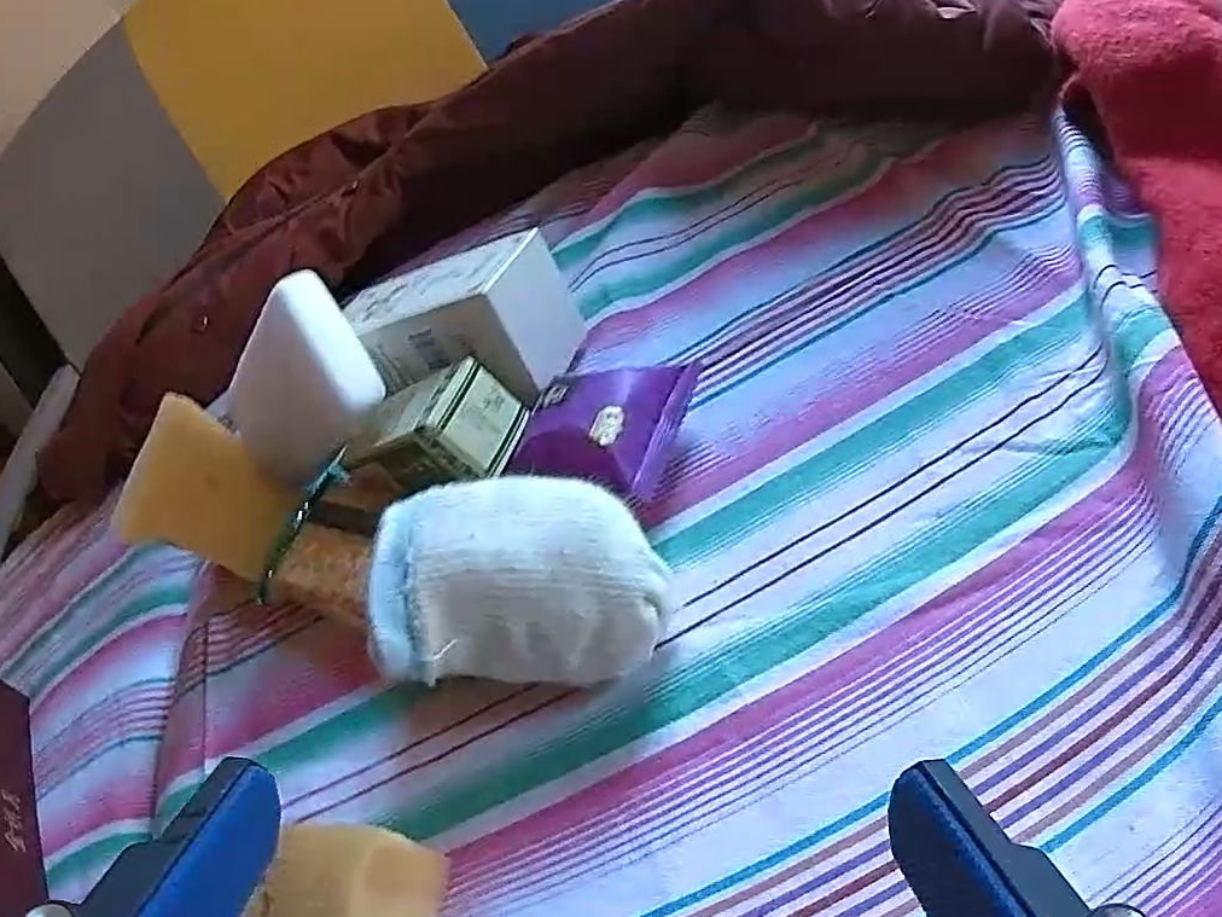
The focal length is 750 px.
is the white sock seen at (515, 575) thinner than 100 mm across Yes.
Estimate, in the real 3D scene, the distance from the white sock seen at (515, 575) to the purple packet seen at (601, 428). In mm, please. Just the number. 66
Longest side of the white sock seen at (515, 575) — how long, in mm? Just the number. 76
